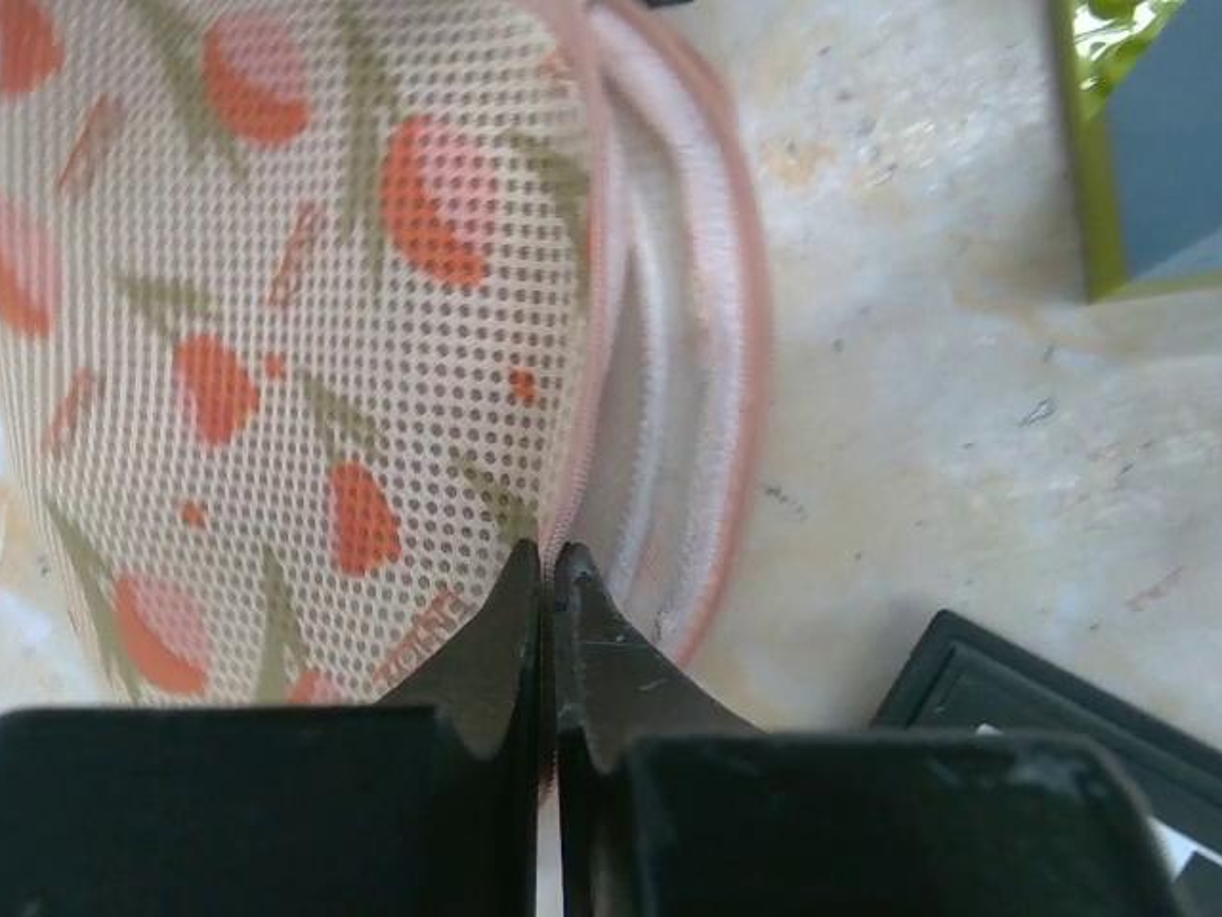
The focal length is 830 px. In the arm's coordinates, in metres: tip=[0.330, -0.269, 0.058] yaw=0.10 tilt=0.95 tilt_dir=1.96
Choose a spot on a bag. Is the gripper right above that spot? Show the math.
Bag: pixel (335, 237)
Going straight down, the gripper lands at: (620, 549)
Gap right in the picture ≈ -0.039 m
Gap up in the picture ≈ 0.061 m
Picture right, in the arm's axes = (cos(yaw), sin(yaw)) = (cos(0.10), sin(0.10)) = (0.995, 0.100)
Picture up, in the arm's axes = (-sin(yaw), cos(yaw)) = (-0.100, 0.995)
Move = gap right · picture right + gap up · picture up = -0.039 · (0.995, 0.100) + 0.061 · (-0.100, 0.995) = (-0.045, 0.057) m
New position = tip + move = (0.330, -0.269) + (-0.045, 0.057) = (0.285, -0.212) m
Length of the move = √((-0.045)² + 0.057²) = 0.073 m
Lined up (within 0.02 m)? 0.073 ≥ 0.02, so no
